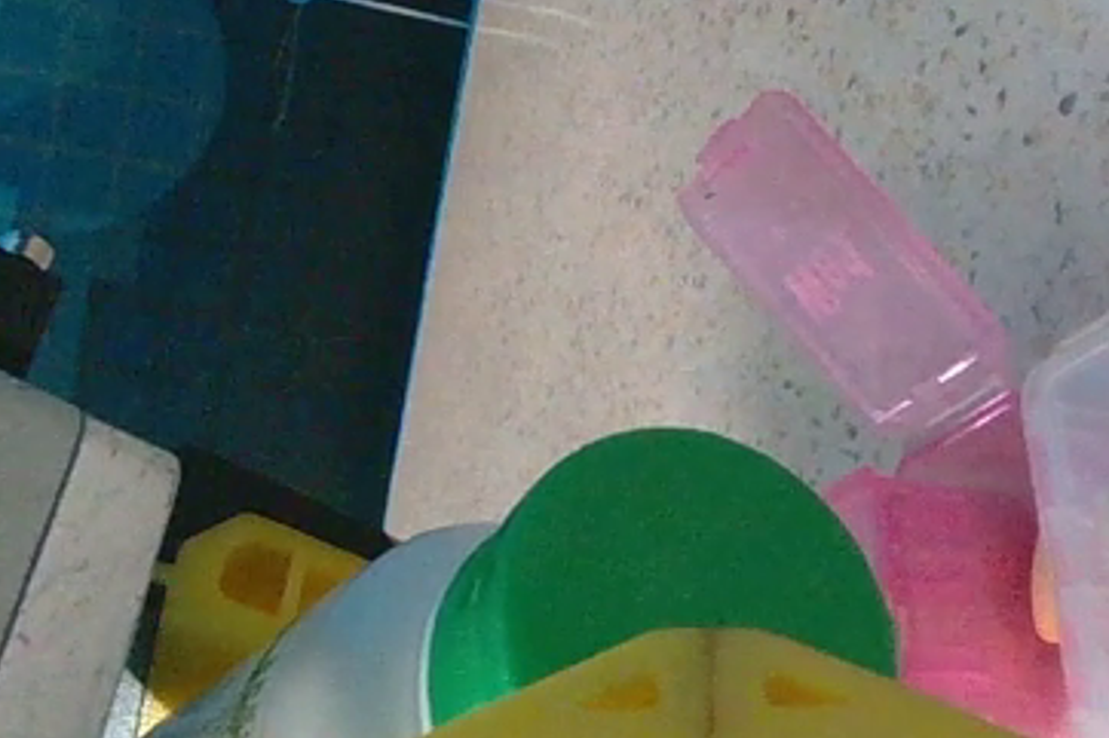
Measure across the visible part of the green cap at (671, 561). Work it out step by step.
Actual span ≈ 3.6 cm
Opposite edges: (451, 585), (853, 543)
Apparent span = sqrt((853 - 451)^2 + (585 - 543)^2) = 404 px
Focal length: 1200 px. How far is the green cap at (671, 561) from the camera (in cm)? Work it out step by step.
Distance = focal length * actual span / apparent span = 1200 * 3.6 / 404 = 10.7 cm
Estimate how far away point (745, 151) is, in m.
0.13
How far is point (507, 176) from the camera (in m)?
0.49
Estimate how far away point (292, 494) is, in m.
0.18
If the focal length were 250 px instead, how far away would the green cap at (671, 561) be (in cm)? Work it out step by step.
Distance = focal length * actual span / apparent span = 250 * 3.6 / 404 = 2.2 cm
